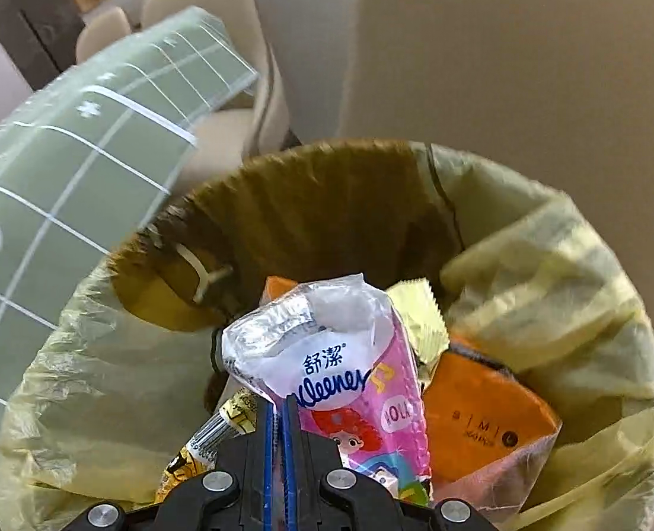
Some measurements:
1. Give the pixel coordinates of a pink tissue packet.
column 350, row 388
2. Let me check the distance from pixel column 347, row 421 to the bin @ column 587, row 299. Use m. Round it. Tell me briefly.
0.09 meters or so.
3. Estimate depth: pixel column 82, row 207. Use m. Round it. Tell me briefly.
It's about 0.16 meters away.
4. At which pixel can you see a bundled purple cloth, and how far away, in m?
This photo doesn't show any bundled purple cloth.
